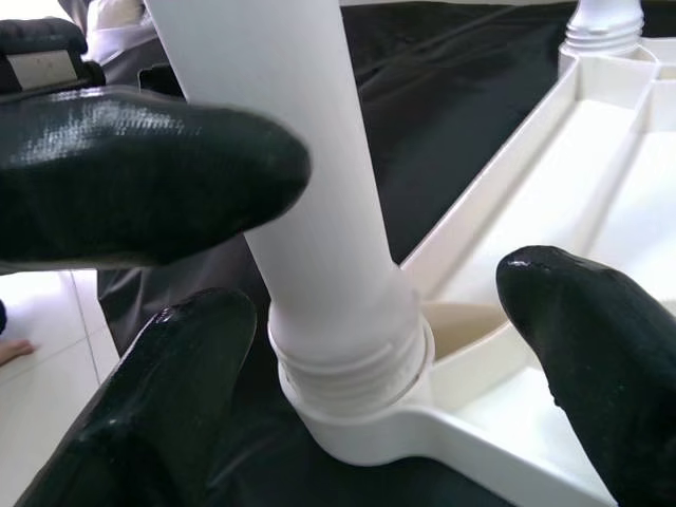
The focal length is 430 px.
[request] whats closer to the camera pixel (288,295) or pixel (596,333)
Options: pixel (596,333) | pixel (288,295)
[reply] pixel (596,333)
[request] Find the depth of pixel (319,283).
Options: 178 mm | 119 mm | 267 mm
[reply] 119 mm
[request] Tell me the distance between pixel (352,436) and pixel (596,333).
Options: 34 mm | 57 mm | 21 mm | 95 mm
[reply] 95 mm
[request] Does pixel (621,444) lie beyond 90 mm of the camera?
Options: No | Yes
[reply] No
